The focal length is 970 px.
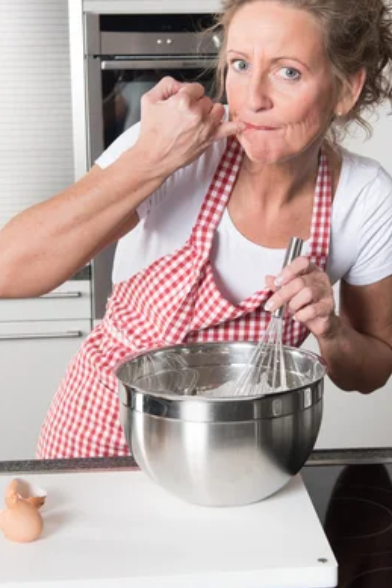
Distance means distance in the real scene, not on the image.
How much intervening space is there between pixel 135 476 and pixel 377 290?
0.54 m

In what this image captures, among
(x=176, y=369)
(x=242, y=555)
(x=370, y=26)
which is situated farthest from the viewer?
(x=370, y=26)

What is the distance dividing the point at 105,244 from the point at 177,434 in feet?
1.44

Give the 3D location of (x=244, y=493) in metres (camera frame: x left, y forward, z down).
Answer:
(-0.05, 0.96, 0.19)

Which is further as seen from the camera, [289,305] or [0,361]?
[0,361]

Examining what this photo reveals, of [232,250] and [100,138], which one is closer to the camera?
[232,250]

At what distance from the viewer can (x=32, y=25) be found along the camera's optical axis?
245 cm

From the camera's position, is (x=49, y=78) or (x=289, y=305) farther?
(x=49, y=78)

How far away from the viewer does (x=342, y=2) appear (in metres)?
1.26

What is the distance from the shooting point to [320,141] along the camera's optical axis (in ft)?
4.48

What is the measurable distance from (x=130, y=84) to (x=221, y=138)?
1.20 m

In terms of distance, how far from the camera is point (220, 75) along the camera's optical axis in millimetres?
1461

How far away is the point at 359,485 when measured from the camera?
1.11 m

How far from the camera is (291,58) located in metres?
1.24

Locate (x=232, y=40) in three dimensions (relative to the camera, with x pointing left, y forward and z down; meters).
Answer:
(-0.05, 1.27, -0.33)

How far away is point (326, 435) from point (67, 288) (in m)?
0.78

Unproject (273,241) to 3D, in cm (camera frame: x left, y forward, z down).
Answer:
(-11, 140, -8)

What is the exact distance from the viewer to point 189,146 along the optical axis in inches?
48.1

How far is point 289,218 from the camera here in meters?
1.42

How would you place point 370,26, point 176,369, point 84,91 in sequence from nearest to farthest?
point 176,369
point 370,26
point 84,91

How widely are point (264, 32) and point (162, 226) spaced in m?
0.31

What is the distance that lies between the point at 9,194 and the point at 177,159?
1.39m

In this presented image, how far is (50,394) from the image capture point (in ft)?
8.23
